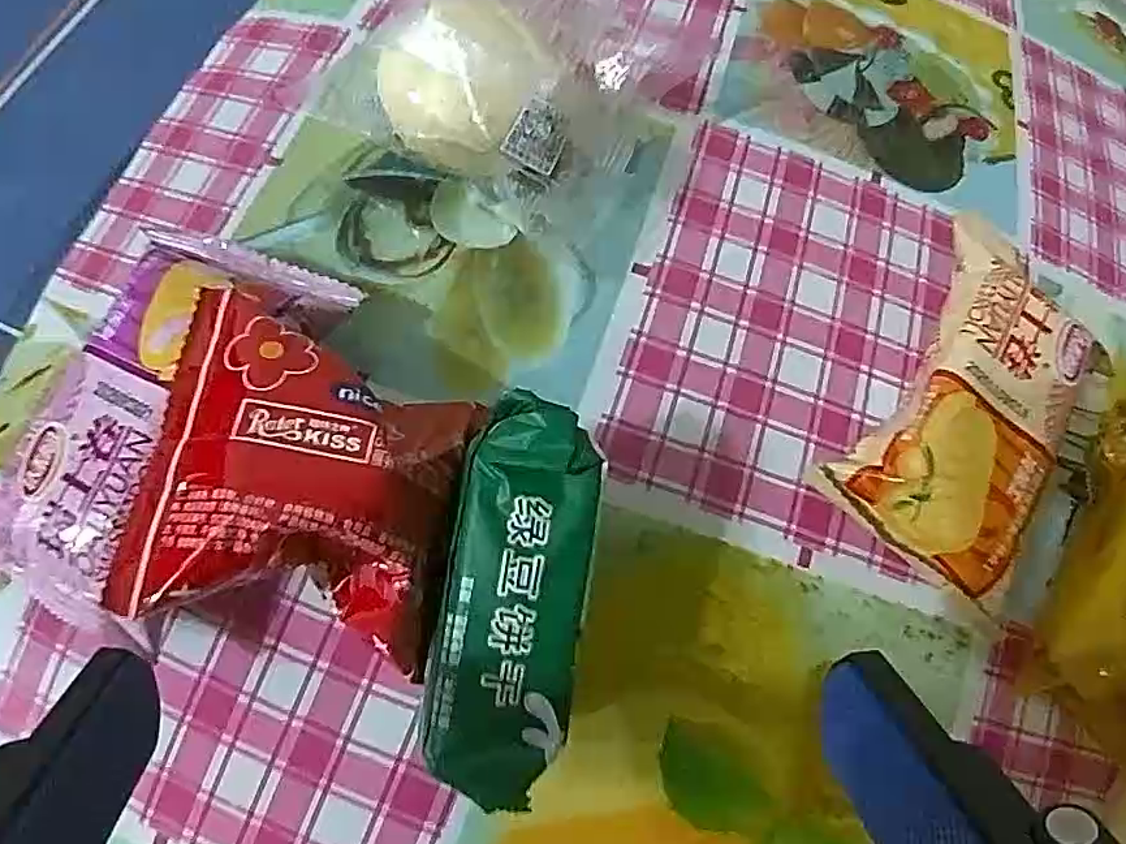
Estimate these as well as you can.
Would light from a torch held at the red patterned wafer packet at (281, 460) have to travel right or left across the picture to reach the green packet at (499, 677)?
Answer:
Right
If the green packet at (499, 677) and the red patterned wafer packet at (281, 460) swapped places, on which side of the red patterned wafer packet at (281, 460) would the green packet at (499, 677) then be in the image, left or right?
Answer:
Left
